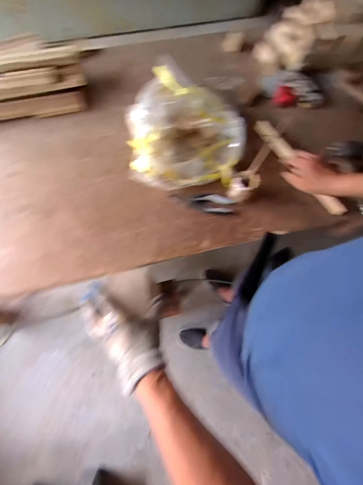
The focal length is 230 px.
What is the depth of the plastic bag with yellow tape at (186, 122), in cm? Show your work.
Opposite edges: (168, 55), (168, 190)
Physical size parallel to the image plane ~ 41.5 cm
Size in the image = 190 - 55 = 135 px
Depth = focal length * physical size / size in the image = 230 * 41.5 / 135 = 70.7 cm
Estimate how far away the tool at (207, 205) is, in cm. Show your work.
Opposite edges: (170, 196), (237, 203)
Physical size parallel to the image plane ~ 20.3 cm
Size in the image = sqrt((237 - 170)**2 + (203 - 196)**2) = 67 px
Depth = focal length * physical size / size in the image = 230 * 20.3 / 67 = 69.7 cm
